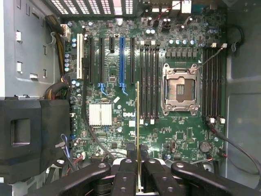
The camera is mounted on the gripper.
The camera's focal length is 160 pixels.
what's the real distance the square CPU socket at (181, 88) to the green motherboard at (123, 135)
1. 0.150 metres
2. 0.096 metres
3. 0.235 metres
1.
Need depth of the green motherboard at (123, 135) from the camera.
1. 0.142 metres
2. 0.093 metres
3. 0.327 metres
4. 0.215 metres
3.
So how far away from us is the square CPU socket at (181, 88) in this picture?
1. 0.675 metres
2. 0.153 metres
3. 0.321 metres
3.
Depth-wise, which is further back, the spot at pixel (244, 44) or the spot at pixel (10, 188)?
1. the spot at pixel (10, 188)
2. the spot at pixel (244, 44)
2.
